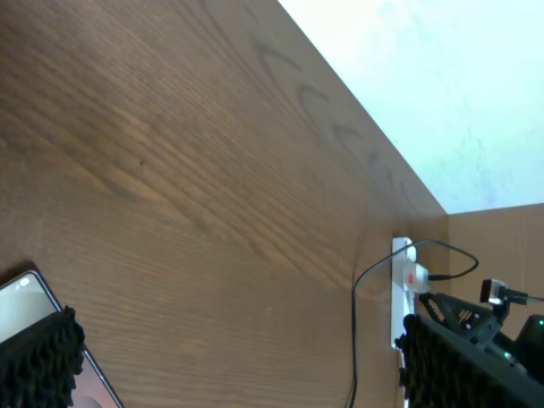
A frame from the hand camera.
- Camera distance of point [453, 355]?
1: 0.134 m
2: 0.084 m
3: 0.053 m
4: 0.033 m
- 2: 0.084 m
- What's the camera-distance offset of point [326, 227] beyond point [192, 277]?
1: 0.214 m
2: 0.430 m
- 1: 0.214 m
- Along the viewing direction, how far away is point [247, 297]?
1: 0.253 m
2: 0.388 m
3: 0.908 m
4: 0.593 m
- 2: 0.388 m
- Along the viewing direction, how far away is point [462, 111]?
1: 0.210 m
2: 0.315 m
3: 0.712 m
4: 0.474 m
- 3: 0.712 m
